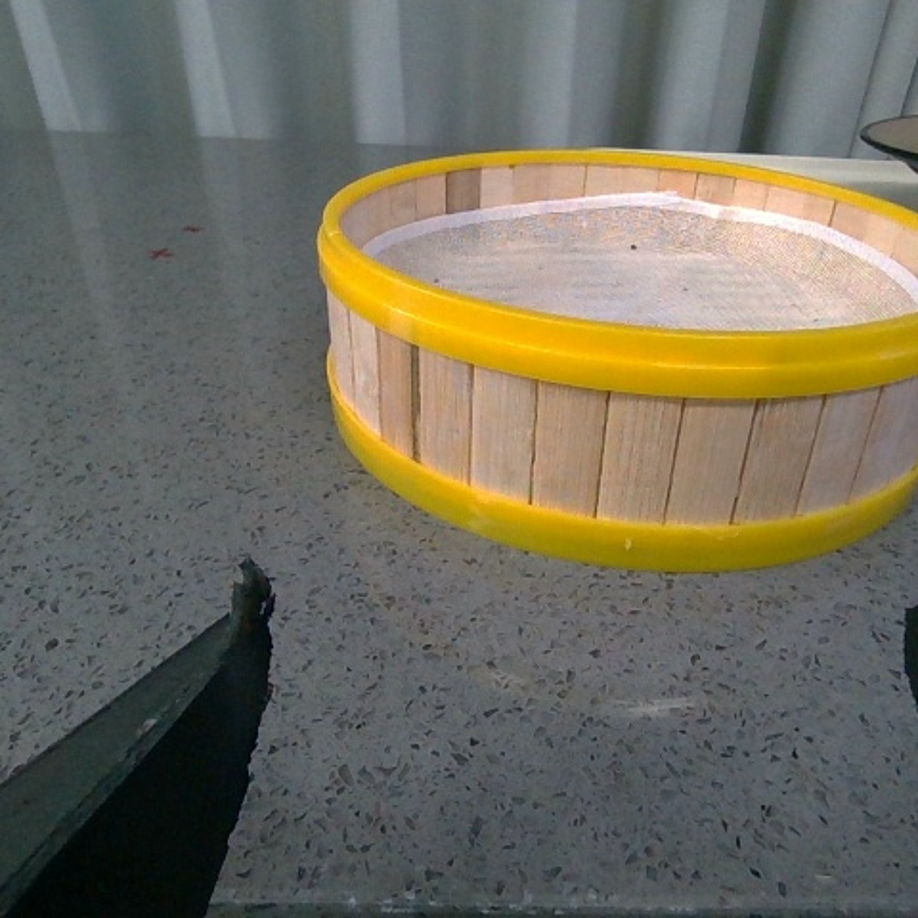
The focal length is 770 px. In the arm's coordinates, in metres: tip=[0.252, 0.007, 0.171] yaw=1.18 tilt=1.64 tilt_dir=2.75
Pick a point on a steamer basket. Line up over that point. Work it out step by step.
Steamer basket: pixel (647, 383)
Spot straight below the gripper: (555, 909)
Error right in the image ≈ 0.021 m
Error up in the image ≈ 0.082 m
Image right, in the arm's axes = (cos(yaw), sin(yaw)) = (cos(1.18), sin(1.18)) = (0.381, 0.925)
Image up, in the arm's axes = (-sin(yaw), cos(yaw)) = (-0.925, 0.381)
Move = error right * image right + error up * image up = 0.021 * (0.381, 0.925) + 0.082 * (-0.925, 0.381) = (-0.068, 0.051) m
New position = tip + move = (0.252, 0.007) + (-0.068, 0.051) = (0.184, 0.058) m
Distance to move = sqrt((-0.068)^2 + 0.051^2) = 0.085 m
Lined up already (within 0.02 m)? 0.085 >= 0.02, so no
